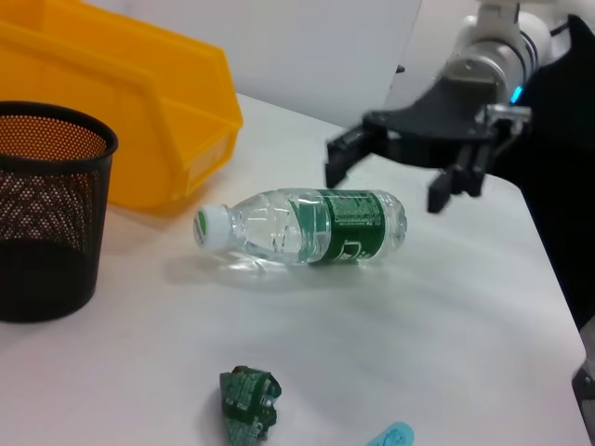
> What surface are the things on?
They are on a plain white tabletop.
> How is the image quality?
The scene is brightly lit but a little soft, with the gripper blurred.
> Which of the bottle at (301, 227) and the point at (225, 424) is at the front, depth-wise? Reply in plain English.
From the camera's viewpoint, the closer of the bottle at (301, 227) and the point at (225, 424) is the point at (225, 424).
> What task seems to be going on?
Picking up and sorting tabletop items
